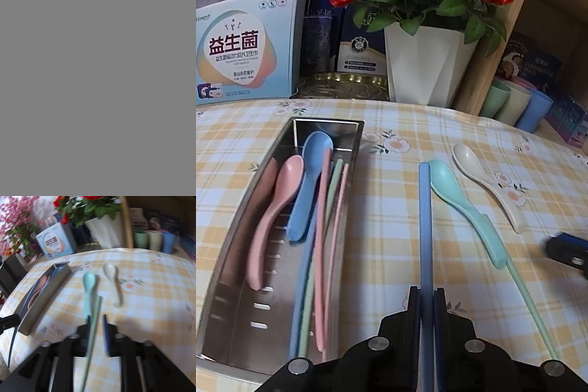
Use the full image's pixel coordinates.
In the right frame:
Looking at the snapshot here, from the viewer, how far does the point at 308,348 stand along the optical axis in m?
0.157

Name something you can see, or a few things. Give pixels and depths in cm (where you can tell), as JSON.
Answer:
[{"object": "yellow checked floral tablecloth", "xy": [196, 149]}, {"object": "blue plastic spoon", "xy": [308, 183], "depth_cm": 25.5}, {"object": "pink plastic spoon", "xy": [267, 217], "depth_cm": 21.3}, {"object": "rectangular stainless-steel utensil tray", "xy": [228, 285], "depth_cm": 15.9}, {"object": "long blue plastic chopstick", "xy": [426, 217], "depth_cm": 15.1}]

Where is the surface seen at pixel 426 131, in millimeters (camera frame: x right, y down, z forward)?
(53, -104, 405)

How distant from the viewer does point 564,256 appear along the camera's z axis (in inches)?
6.94

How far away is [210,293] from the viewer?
136 millimetres

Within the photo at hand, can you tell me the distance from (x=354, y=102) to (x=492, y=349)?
1.461 feet

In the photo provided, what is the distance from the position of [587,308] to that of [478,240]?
15.6 cm

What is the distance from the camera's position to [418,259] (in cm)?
23.1

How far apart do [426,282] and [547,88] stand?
2.700 feet

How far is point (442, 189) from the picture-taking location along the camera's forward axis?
11.53 inches

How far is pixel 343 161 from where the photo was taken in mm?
312

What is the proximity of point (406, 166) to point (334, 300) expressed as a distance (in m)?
0.214

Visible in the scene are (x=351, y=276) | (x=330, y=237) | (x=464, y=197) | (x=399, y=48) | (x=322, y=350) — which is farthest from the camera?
(x=399, y=48)

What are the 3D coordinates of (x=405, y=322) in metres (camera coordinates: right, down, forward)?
(0.004, 0.047, 0.088)

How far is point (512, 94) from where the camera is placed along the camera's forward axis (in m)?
0.474

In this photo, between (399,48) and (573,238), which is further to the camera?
(399,48)

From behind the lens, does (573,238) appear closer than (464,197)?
Yes

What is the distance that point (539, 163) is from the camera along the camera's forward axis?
1.363ft
